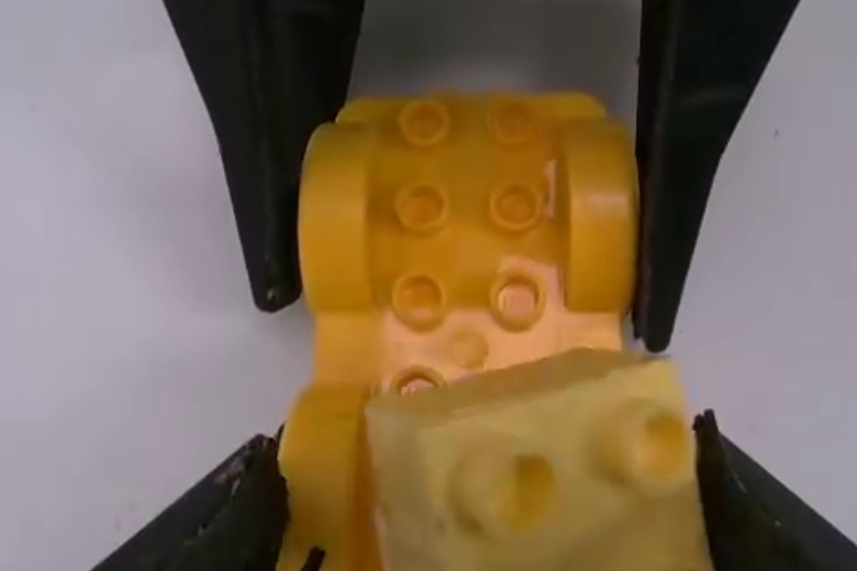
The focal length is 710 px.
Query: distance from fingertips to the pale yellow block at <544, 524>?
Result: ~0.019 metres
